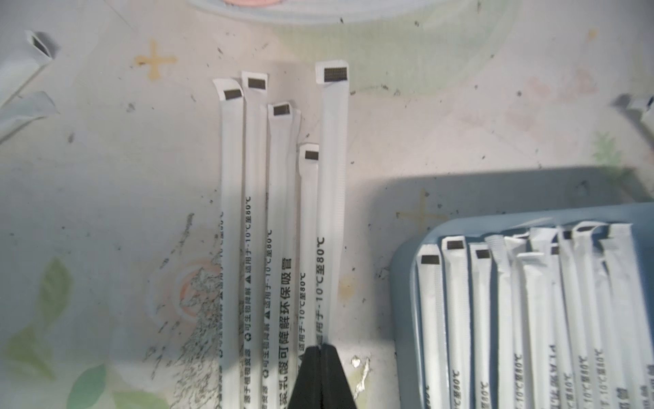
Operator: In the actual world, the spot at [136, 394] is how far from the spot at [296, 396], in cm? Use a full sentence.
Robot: The segment joining the spot at [136, 394] and the spot at [296, 396] has a length of 11.8 cm.
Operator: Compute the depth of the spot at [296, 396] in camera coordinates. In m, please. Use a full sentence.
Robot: In this image, the depth of the spot at [296, 396] is roughly 0.066 m.
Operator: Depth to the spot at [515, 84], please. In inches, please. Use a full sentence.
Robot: From the viewpoint of this photo, the spot at [515, 84] is 6.1 in away.
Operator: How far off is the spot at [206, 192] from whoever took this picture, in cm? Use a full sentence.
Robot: In camera coordinates, the spot at [206, 192] has a depth of 13.3 cm.
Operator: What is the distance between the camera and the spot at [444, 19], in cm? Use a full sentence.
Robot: Relative to the camera, the spot at [444, 19] sits at a depth of 15.3 cm.
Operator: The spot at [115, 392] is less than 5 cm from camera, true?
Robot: no
